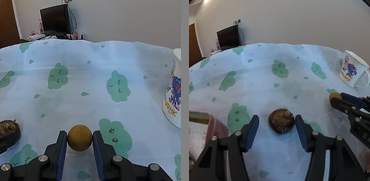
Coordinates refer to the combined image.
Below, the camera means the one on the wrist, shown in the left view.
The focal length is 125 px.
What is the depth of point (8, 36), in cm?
322.5
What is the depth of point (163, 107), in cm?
16.9
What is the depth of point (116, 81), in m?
0.226
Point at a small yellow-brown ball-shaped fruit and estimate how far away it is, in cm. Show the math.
Pixel: (79, 137)
Endpoints: (79, 124), (80, 151)
Size in pixels = √((80 − 79)² + (151 − 124)²) = 27 px
Physical size ≈ 2.7 cm
Distance = focal length × physical size / size in pixels = 125 × 2.7 / 27 = 12.5 cm
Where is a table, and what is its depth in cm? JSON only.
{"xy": [77, 88], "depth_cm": 22.6}
